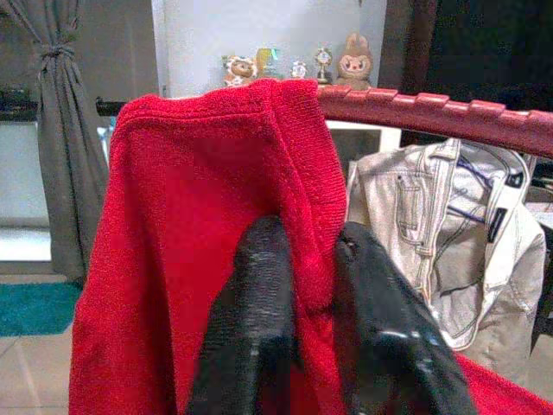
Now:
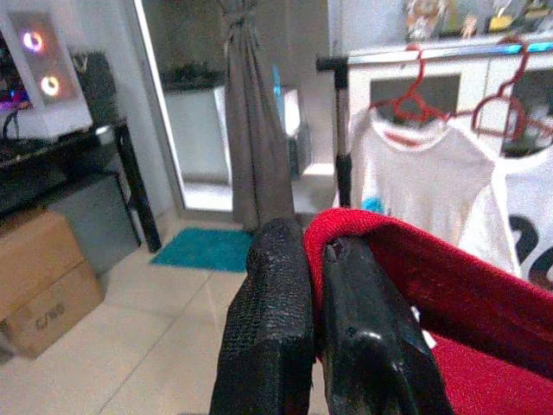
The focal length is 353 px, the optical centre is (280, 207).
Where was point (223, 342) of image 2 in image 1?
on the gripper
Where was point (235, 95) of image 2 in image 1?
[50, 132]
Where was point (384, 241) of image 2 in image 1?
on the gripper
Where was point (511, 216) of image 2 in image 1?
hidden
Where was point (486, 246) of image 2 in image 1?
hidden
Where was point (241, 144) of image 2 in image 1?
[59, 185]
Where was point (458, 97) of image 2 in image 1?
hidden
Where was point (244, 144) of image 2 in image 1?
[62, 185]
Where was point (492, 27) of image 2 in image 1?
hidden
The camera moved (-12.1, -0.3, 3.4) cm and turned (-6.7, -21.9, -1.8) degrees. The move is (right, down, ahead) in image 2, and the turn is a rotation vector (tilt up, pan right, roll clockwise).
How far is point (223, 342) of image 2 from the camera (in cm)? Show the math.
Match in image 1: it moves with the camera, so can't triangulate
Depth ≈ 6.3 cm
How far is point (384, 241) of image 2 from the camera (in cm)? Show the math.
Match in image 1: it moves with the camera, so can't triangulate
Depth ≈ 8.5 cm
